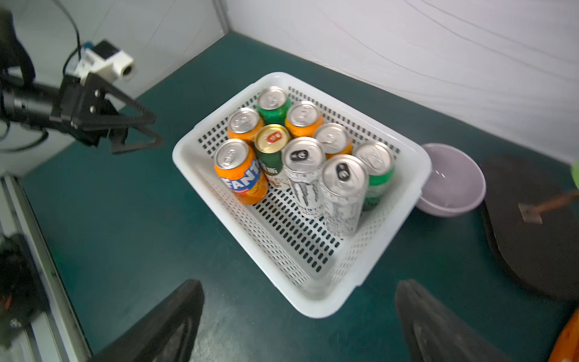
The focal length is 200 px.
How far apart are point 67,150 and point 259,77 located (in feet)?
1.776

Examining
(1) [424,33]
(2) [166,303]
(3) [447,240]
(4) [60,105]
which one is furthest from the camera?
(1) [424,33]

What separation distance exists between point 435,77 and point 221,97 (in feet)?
1.766

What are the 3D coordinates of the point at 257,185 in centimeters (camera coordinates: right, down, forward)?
(-6.3, 1.2, 35.1)

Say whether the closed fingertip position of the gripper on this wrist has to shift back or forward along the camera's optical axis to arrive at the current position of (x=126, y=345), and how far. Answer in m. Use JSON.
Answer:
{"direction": "back", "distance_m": 0.038}

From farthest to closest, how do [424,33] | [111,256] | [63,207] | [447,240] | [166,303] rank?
[63,207] > [424,33] > [111,256] > [447,240] > [166,303]

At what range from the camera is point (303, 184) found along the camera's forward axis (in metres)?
0.271

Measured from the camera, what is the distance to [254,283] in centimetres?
33.4

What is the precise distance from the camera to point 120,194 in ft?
1.465

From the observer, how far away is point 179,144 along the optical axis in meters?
0.350

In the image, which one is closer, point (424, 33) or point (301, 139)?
point (301, 139)

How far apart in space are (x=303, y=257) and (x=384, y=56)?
46.4cm

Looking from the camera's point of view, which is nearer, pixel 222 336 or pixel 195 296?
pixel 195 296

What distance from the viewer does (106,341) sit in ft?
1.020

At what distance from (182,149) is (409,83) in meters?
0.511

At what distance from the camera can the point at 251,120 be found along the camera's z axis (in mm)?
348

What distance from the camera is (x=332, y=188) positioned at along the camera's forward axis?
0.242m

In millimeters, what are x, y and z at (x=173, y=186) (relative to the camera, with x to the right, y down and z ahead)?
(-268, 18, 446)

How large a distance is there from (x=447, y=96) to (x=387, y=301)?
41.8cm

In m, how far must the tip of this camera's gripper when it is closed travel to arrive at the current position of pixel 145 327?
0.058

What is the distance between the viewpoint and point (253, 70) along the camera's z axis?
2.112 feet

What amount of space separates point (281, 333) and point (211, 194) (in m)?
0.216

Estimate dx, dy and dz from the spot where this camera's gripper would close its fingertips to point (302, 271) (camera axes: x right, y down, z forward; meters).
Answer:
(0.012, 0.086, 0.218)

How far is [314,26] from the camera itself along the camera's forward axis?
1.822ft

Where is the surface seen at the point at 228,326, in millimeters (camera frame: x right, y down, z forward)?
(-101, 211, 307)

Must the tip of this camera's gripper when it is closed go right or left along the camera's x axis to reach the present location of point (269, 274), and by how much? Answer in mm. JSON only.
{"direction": "left", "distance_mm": 30}

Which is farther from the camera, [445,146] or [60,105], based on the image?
[445,146]
